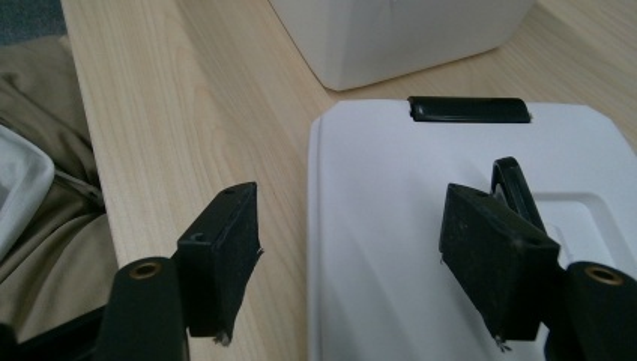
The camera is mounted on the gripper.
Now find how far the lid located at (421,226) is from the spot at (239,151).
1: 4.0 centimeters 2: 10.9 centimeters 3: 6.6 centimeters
2
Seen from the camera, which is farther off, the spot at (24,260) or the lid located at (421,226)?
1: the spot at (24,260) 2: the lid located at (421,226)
1
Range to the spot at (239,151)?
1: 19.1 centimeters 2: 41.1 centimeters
1
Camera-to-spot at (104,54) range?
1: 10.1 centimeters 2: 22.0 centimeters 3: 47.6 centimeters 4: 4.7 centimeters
2
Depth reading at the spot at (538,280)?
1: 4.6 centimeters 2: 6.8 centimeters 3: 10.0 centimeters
2
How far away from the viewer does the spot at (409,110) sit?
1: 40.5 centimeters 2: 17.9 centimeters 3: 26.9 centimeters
2
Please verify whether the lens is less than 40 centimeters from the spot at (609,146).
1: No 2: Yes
2
